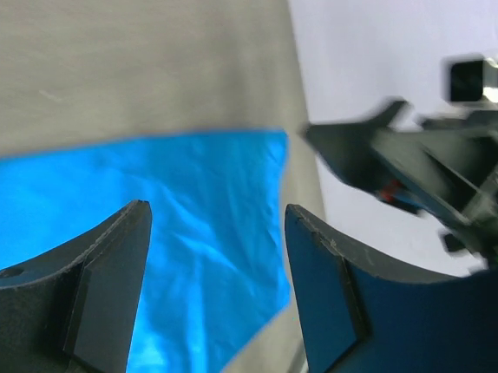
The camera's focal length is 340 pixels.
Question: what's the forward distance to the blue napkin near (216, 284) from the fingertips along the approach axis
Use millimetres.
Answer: 46 mm.

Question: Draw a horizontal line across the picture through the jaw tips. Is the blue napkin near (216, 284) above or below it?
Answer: Below.

